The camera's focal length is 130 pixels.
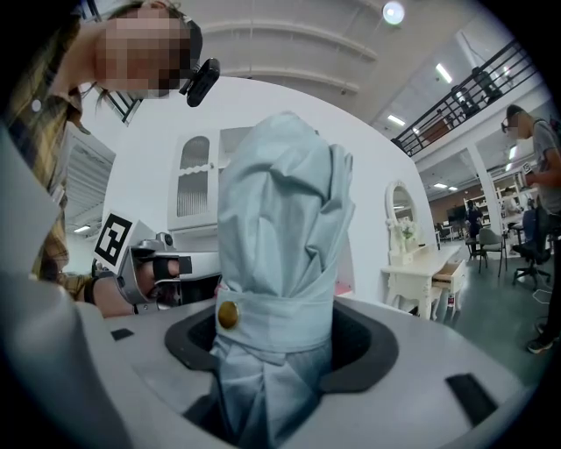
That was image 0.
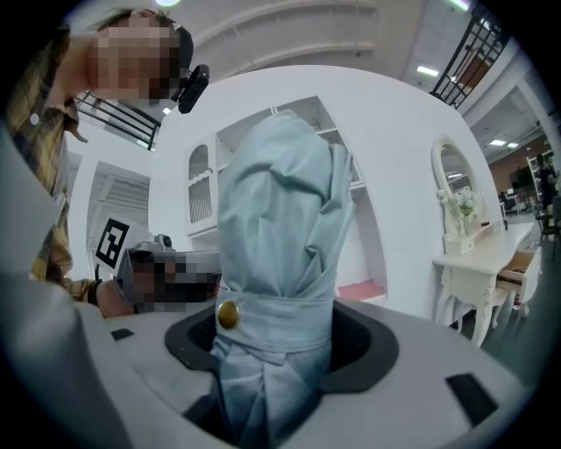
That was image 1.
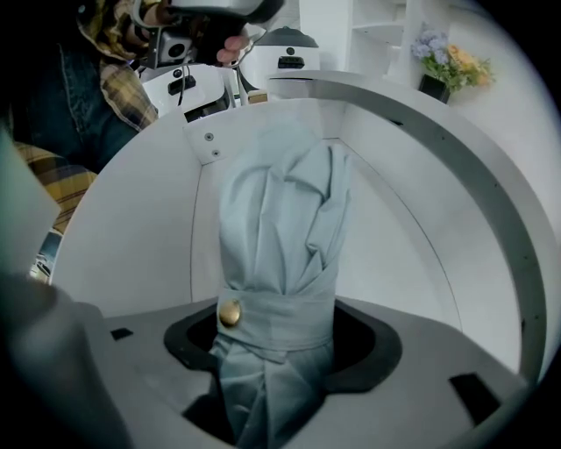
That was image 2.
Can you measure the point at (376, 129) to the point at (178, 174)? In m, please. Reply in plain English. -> About 0.295 metres, straight-line.
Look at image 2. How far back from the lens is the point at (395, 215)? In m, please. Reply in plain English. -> Around 0.142 metres.
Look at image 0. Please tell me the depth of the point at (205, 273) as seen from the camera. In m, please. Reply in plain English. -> That's 0.136 metres.
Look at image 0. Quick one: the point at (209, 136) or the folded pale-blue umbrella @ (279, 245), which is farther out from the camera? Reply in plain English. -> The point at (209, 136) is more distant.
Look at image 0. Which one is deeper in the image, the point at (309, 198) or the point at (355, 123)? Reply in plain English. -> That would be the point at (355, 123).
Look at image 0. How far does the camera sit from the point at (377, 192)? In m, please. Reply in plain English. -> Looks like 1.110 metres.
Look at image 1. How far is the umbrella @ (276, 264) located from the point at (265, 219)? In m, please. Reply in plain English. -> Estimated: 0.026 metres.
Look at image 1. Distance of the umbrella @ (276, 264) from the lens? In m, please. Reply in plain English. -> About 0.070 metres.
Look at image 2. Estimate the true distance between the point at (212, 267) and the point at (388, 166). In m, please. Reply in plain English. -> They're about 0.276 metres apart.
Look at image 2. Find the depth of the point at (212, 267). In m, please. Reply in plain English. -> Around 0.129 metres.
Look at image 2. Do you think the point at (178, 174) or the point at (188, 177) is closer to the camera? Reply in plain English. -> The point at (178, 174), it seems.
